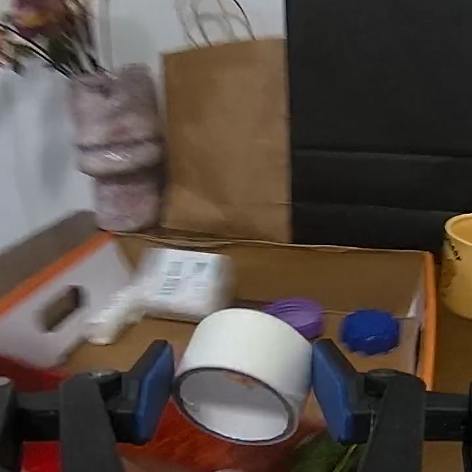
From the camera's view, is the claim 'the small white charger block located at [177, 285] is not right of the blue cap located at [367, 332]' mistaken?
=> No
After the wrist spins the camera half a turn around its viewing axis, where would the small white charger block located at [177, 285] be relative to the purple cap located at [309, 312]: left or right?
=> Right
If a scanner swept across the photo starting from its left edge, which would it reach first, the blue cap located at [367, 332] or the white tape roll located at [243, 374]?
=> The white tape roll
After exchanging the positions of the purple cap located at [309, 312] and the white tape roll, would the camera see the white tape roll as the more distant of the two?
=> Yes
